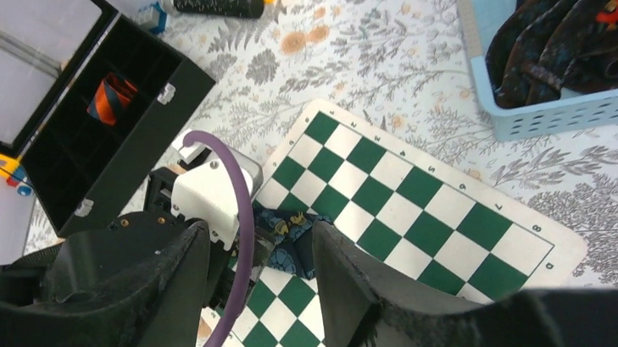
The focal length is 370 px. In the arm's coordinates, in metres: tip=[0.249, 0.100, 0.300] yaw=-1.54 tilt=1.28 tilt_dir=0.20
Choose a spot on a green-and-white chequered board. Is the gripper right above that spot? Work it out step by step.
Green-and-white chequered board: at (461, 238)
Where the gripper would land: (397, 285)
Offset right in the picture ≈ 0.068 m
Offset up in the picture ≈ 0.044 m
Picture right, in the arm's axes = (cos(yaw), sin(yaw)) = (cos(-1.54), sin(-1.54)) = (0.031, -1.000)
Picture up, in the arm's axes = (-sin(yaw), cos(yaw)) = (1.000, 0.031)
Move = offset right · picture right + offset up · picture up = 0.068 · (0.031, -1.000) + 0.044 · (1.000, 0.031) = (0.046, -0.067) m
New position = tip + move = (0.249, 0.100) + (0.046, -0.067) = (0.295, 0.033) m
Distance to move = √(0.046² + (-0.067)²) = 0.081 m
Lined up (within 0.02 m)? 0.081 ≥ 0.02, so no
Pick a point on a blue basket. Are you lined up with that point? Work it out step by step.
Blue basket: at (534, 115)
Where the gripper would land: (397, 285)
Offset right in the picture ≈ 0.143 m
Offset up in the picture ≈ 0.131 m
Picture right, in the arm's axes = (cos(yaw), sin(yaw)) = (cos(-1.54), sin(-1.54)) = (0.031, -1.000)
Picture up, in the arm's axes = (-sin(yaw), cos(yaw)) = (1.000, 0.031)
Move = offset right · picture right + offset up · picture up = 0.143 · (0.031, -1.000) + 0.131 · (1.000, 0.031) = (0.135, -0.139) m
New position = tip + move = (0.249, 0.100) + (0.135, -0.139) = (0.384, -0.039) m
Distance to move = √(0.135² + (-0.139)²) = 0.194 m
Lined up (within 0.02 m)? 0.194 ≥ 0.02, so no
